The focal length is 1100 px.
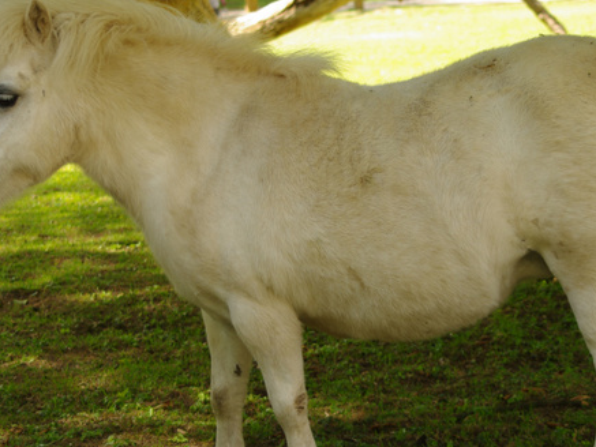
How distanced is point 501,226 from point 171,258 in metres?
1.23

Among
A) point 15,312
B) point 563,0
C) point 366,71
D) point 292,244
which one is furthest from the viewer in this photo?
point 563,0

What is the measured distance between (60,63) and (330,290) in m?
1.30

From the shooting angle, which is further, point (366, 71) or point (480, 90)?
point (366, 71)

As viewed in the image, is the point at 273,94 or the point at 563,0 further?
the point at 563,0

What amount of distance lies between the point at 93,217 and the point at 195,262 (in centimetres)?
510

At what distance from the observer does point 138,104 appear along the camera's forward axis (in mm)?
4234

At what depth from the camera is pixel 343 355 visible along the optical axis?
243 inches

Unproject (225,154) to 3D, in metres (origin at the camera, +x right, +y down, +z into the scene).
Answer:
(-0.27, -0.26, 4.21)

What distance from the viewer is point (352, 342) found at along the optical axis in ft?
20.8

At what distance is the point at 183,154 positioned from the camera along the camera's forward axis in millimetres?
4216

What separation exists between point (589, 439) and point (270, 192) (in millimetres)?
1877

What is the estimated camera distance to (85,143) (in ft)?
13.9

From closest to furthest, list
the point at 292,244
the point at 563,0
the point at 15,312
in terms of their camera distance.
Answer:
the point at 292,244, the point at 15,312, the point at 563,0

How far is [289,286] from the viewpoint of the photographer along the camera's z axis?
4.10 m

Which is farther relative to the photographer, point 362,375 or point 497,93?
point 362,375

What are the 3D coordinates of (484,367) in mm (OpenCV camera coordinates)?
(989, 761, 5821)

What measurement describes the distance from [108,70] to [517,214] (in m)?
1.63

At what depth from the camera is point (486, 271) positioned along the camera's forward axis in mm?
4042

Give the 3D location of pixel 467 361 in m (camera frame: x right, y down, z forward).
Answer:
(0.91, 0.75, 5.94)

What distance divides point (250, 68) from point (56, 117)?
79cm

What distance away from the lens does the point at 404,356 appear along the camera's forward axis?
20.0 ft

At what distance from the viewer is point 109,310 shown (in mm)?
6916
